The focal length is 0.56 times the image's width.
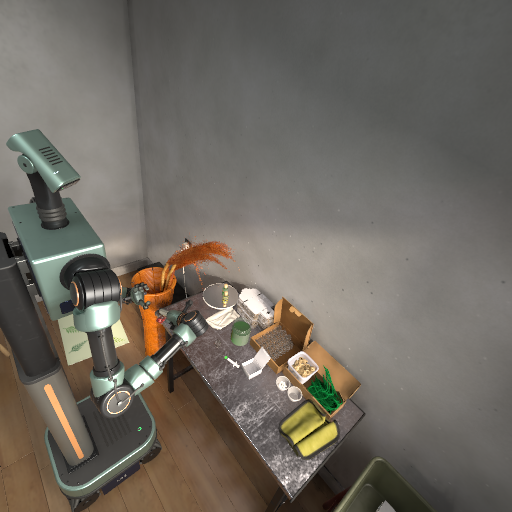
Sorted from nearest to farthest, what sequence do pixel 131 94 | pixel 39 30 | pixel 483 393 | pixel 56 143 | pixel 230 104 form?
1. pixel 483 393
2. pixel 230 104
3. pixel 39 30
4. pixel 56 143
5. pixel 131 94

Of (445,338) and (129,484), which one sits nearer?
(445,338)

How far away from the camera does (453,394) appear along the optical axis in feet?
3.186

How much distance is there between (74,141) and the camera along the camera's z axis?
1977 millimetres

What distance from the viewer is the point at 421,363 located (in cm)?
102.5

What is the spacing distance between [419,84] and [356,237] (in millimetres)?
489

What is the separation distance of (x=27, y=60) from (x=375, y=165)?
1.955 meters

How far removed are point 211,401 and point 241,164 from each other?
152.2 cm

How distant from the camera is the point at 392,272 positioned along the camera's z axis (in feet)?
3.298

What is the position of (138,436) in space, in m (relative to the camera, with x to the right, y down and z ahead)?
(-0.601, 0.923, 1.504)

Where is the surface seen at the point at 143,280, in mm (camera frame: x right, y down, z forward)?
(-718, 156, 1876)

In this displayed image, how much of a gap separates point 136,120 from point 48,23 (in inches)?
26.40

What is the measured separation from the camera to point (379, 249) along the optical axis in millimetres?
1016

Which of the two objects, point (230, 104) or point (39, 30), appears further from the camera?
point (39, 30)

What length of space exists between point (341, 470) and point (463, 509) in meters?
0.610

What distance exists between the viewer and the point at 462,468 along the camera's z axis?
102.6 cm

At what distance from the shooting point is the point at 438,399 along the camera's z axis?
101.7cm

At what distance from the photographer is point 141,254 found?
283.0 cm

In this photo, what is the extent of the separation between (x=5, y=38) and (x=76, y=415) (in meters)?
1.903

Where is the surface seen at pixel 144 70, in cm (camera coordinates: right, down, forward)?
(-70.7, -117.6, 186.4)

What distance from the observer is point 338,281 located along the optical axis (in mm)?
1193

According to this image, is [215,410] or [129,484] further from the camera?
[215,410]

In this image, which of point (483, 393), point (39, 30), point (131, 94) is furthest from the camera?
point (131, 94)
